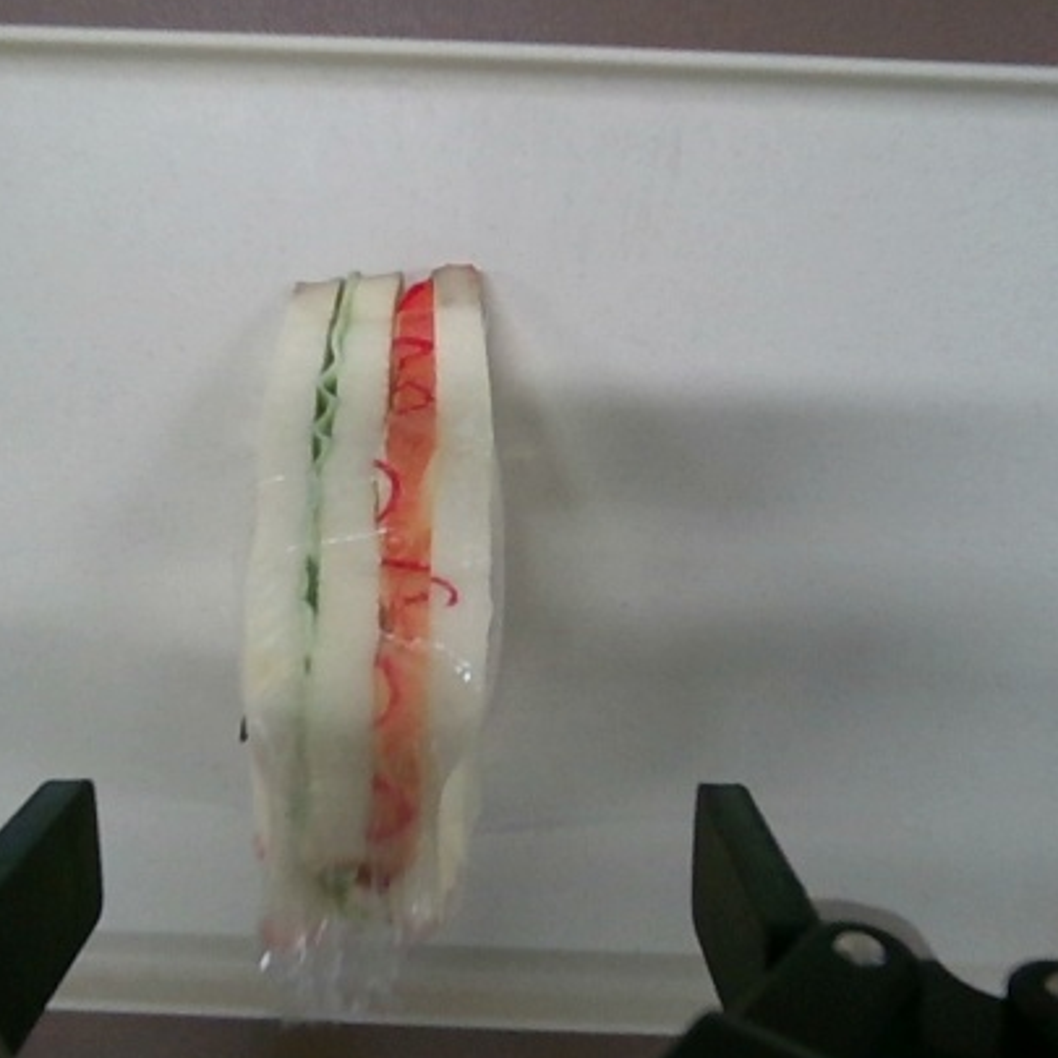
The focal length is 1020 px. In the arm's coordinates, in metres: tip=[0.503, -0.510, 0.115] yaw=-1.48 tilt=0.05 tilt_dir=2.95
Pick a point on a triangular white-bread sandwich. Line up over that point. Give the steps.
Triangular white-bread sandwich: pixel (374, 615)
Where the gripper would land: (414, 733)
Error right in the image ≈ -0.009 m
Error up in the image ≈ 0.017 m
Image right, in the arm's axes = (cos(yaw), sin(yaw)) = (cos(-1.48), sin(-1.48)) = (0.091, -0.996)
Image up, in the arm's axes = (-sin(yaw), cos(yaw)) = (0.996, 0.091)
Move = error right * image right + error up * image up = -0.009 * (0.091, -0.996) + 0.017 * (0.996, 0.091) = (0.016, 0.011) m
Target = tip + move = (0.503, -0.510) + (0.016, 0.011) = (0.519, -0.499) m
Distance to move = sqrt(0.016^2 + 0.011^2) = 0.019 m
Lined up before moving (within 0.02 m)? 0.019 < 0.02, so yes
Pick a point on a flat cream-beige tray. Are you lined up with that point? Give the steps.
Flat cream-beige tray: pixel (894, 353)
Where the gripper would land: (414, 733)
Error right in the image ≈ 0.116 m
Error up in the image ≈ 0.060 m
Image right, in the arm's axes = (cos(yaw), sin(yaw)) = (cos(-1.48), sin(-1.48)) = (0.091, -0.996)
Image up, in the arm's axes = (-sin(yaw), cos(yaw)) = (0.996, 0.091)
Move = error right * image right + error up * image up = 0.116 * (0.091, -0.996) + 0.060 * (0.996, 0.091) = (0.070, -0.110) m
Target = tip + move = (0.503, -0.510) + (0.070, -0.110) = (0.573, -0.620) m
Distance to move = sqrt(0.070^2 + (-0.110)^2) = 0.130 m
Lined up (within 0.02 m)? 0.130 >= 0.02, so no
